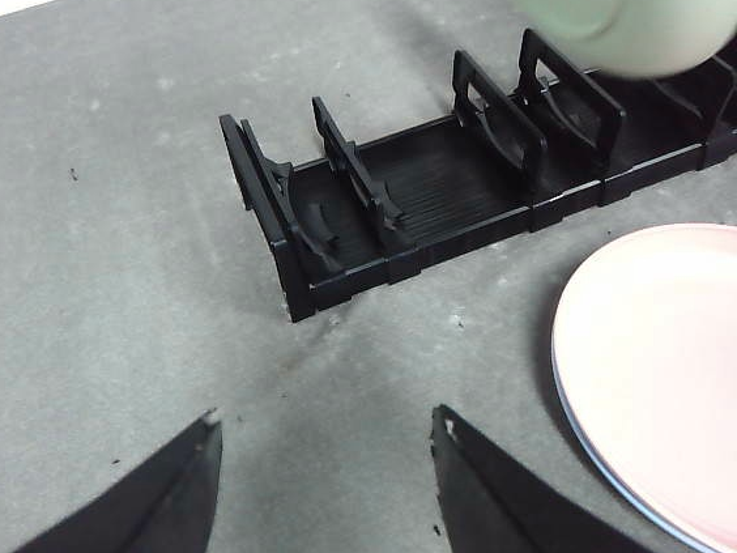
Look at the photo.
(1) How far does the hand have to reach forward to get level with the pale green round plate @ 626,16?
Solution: 0.158 m
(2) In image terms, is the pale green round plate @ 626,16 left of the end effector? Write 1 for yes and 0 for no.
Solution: 0
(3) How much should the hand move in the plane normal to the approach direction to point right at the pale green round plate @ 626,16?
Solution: 0.119 m right; 0.088 m up
